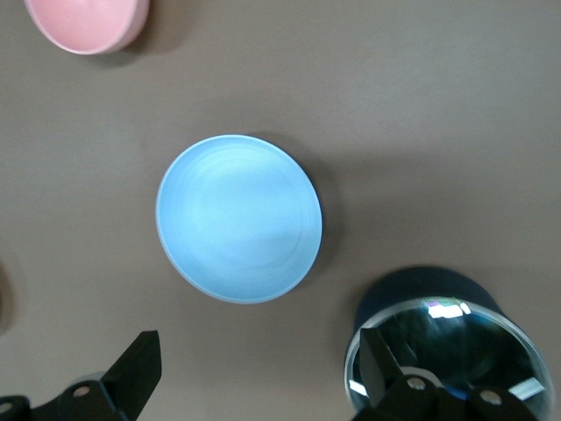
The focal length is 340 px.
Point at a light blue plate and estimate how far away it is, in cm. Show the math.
Location: (238, 212)
Edges: (238, 135), (238, 303)
Size in the image = 303 − 135 = 168 px
Physical size ≈ 20.2 cm
Distance from the camera = focal length × physical size / size in the image = 340 × 20.2 / 168 = 40.9 cm
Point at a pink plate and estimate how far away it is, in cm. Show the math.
Location: (84, 26)
Edges: (38, 27), (142, 27)
Size in the image = 142 − 38 = 104 px
Physical size ≈ 11.6 cm
Distance from the camera = focal length × physical size / size in the image = 340 × 11.6 / 104 = 37.9 cm
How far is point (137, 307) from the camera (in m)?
0.49
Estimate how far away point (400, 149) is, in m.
0.36
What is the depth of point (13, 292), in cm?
54.7
